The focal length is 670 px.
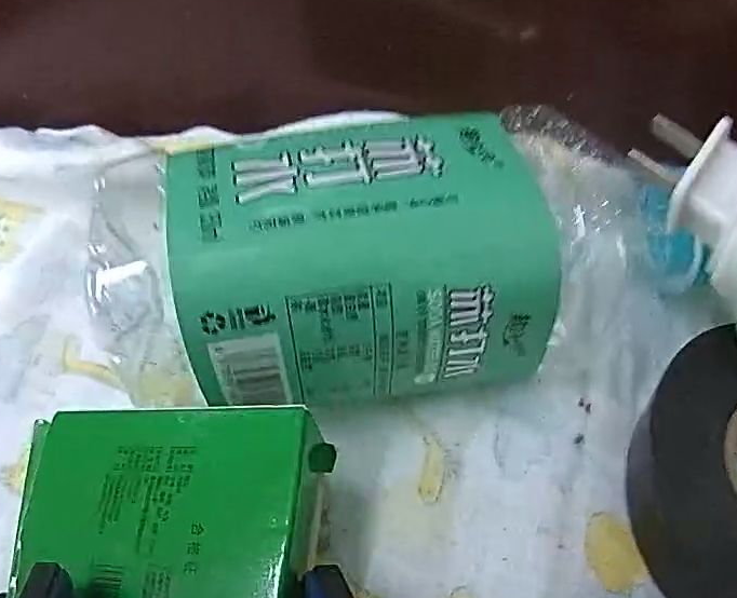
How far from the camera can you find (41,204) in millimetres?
216

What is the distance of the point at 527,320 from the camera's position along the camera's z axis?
0.13 metres

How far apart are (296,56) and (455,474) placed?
118 mm

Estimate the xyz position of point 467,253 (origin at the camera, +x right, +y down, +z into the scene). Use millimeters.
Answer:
(18, -9, 121)

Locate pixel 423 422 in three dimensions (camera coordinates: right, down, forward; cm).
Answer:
(1.3, 2.8, 15.1)

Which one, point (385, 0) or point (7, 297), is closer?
point (385, 0)

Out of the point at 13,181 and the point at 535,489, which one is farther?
the point at 13,181

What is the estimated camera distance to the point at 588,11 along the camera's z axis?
14.7 centimetres

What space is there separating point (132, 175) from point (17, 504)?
8.8 cm

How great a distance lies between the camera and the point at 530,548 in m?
0.13

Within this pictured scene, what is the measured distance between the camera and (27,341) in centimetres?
18.0

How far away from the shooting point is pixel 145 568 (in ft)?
0.33

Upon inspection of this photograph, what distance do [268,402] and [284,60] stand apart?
10.3 centimetres

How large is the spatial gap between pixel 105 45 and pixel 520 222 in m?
0.14

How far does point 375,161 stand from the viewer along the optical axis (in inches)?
5.18

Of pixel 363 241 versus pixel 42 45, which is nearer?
pixel 363 241

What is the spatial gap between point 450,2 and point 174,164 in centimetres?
8.1

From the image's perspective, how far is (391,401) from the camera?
6.08 inches

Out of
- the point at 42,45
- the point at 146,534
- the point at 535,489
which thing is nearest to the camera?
the point at 146,534

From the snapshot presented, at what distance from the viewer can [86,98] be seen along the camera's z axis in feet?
0.67

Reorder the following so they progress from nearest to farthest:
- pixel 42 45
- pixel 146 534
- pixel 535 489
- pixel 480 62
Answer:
1. pixel 146 534
2. pixel 535 489
3. pixel 480 62
4. pixel 42 45

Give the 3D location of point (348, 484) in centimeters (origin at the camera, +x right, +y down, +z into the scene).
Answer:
(-0.4, 4.1, 14.4)

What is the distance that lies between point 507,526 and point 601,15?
12.1 cm
